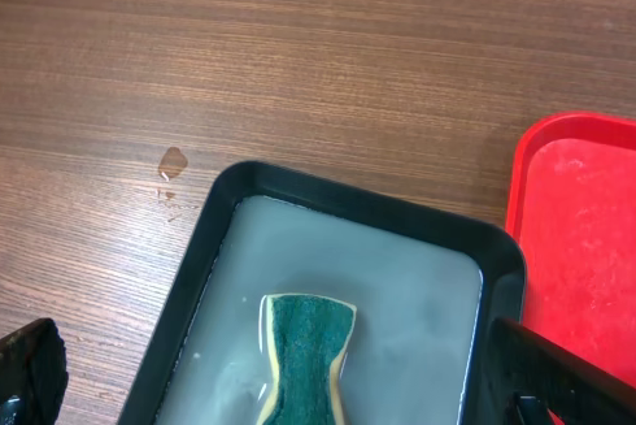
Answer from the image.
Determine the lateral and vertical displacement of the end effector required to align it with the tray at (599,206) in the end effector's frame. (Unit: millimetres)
218 mm to the right, 59 mm down.
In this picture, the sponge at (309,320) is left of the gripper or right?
Right.
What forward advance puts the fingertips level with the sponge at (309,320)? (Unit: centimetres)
Roughly 11.2 cm.
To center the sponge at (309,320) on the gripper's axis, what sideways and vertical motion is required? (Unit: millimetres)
20 mm to the right, 99 mm down.
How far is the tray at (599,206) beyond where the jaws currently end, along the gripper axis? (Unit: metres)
Roughly 0.176 m.
